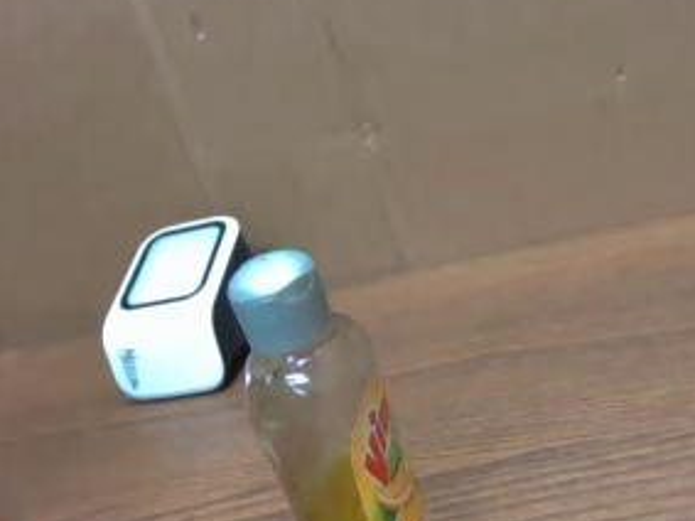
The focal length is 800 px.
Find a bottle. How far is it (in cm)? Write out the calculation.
Position in the image: (327, 433)
Edge pixels: (277, 478), (402, 432)
Apparent size = √((402 - 277)² + (478 - 432)²) = 133 px
Actual size ≈ 4.8 cm
Distance = focal length · actual size / apparent size = 800 · 4.8 / 133 = 28.9 cm
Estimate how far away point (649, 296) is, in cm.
51.2
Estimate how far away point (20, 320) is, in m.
0.75
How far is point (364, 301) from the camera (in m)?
0.63
